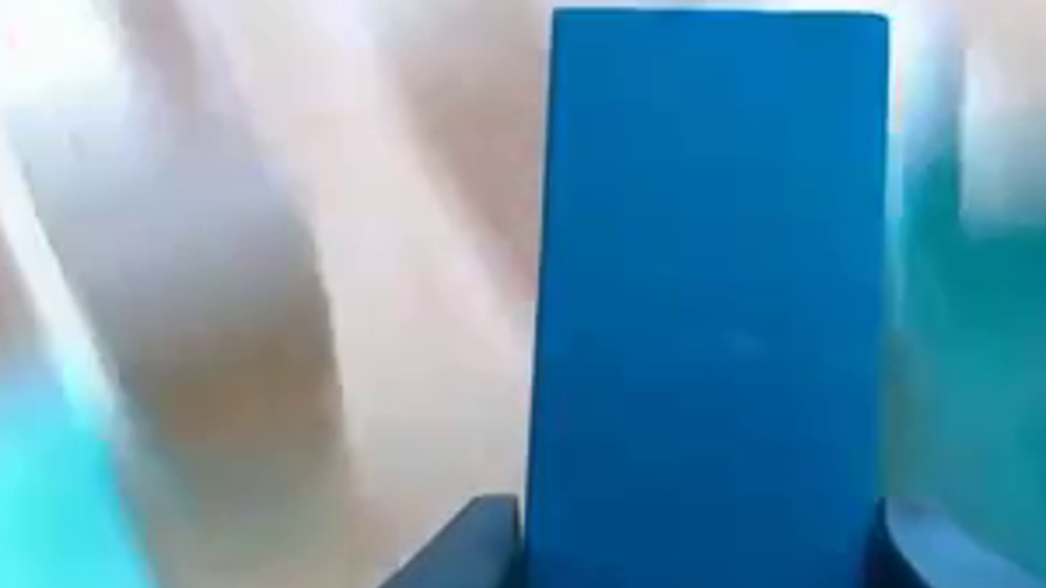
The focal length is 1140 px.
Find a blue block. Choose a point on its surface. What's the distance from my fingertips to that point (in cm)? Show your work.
Where the fingertips would meet: pixel (699, 537), depth ~ 10.9 cm
Blue block: pixel (711, 309), depth ~ 9.5 cm
Ahead = object depth - fingertip depth = 9.5 - 10.9 = -1.4 cm
Right of the fingertips ~ 0.0 cm
Down from the fingertips ~ -2.1 cm
Straight-line distance = sqrt(ahead**2 + right**2 + down**2) = sqrt((-1.4)**2 + 0.0**2 + (-2.1)**2) = 2.5 cm
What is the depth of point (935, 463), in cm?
22.6
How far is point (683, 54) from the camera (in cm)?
9.8
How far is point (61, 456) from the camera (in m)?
0.202
